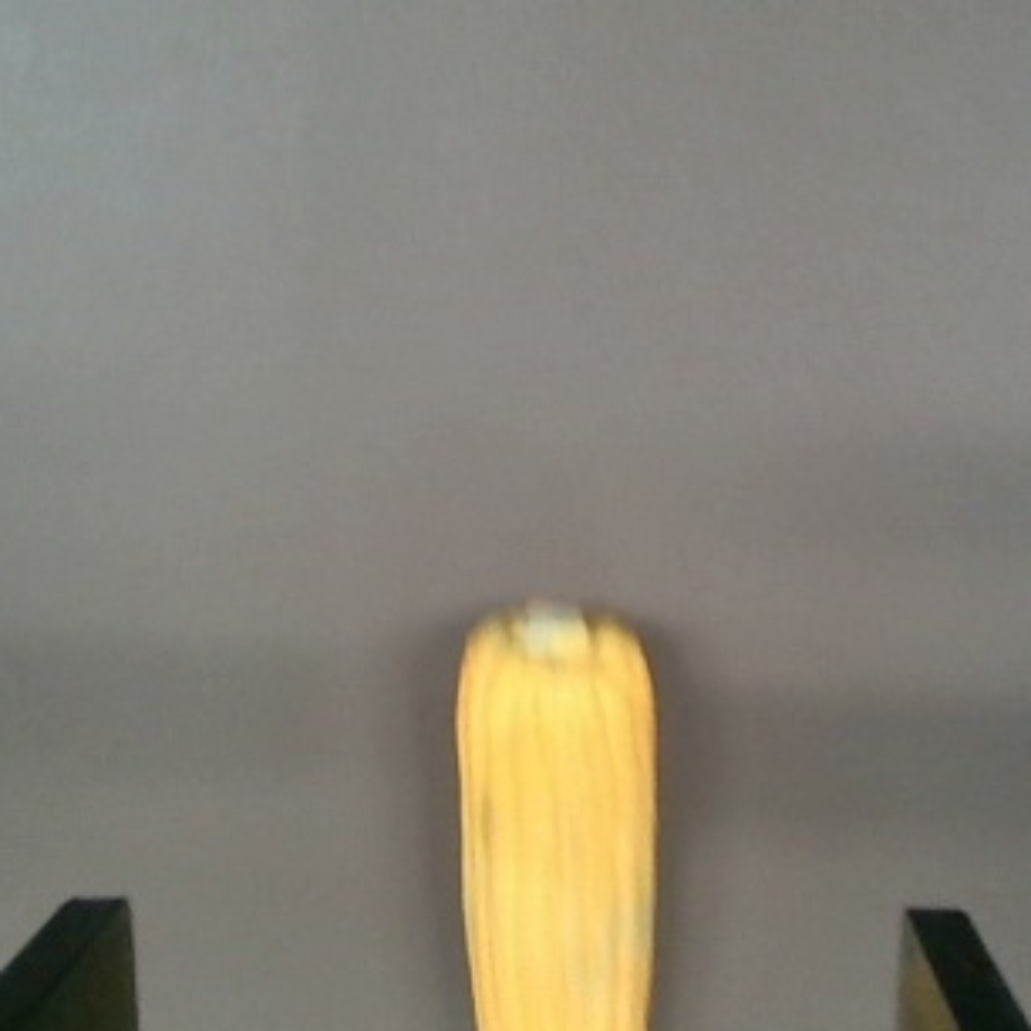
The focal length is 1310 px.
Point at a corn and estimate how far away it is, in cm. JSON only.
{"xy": [557, 729], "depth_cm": 32.3}
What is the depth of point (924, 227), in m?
0.34
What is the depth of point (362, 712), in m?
0.36
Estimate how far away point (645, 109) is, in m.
0.33
